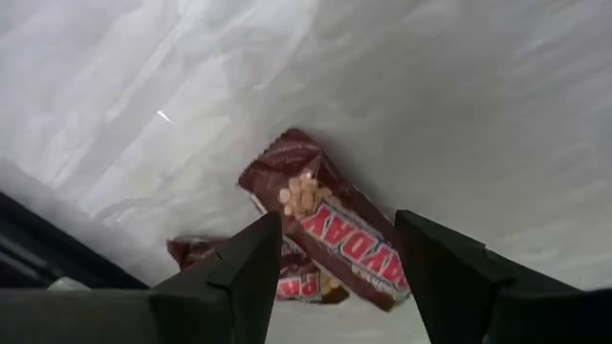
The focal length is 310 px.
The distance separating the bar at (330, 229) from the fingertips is 0.006 meters.
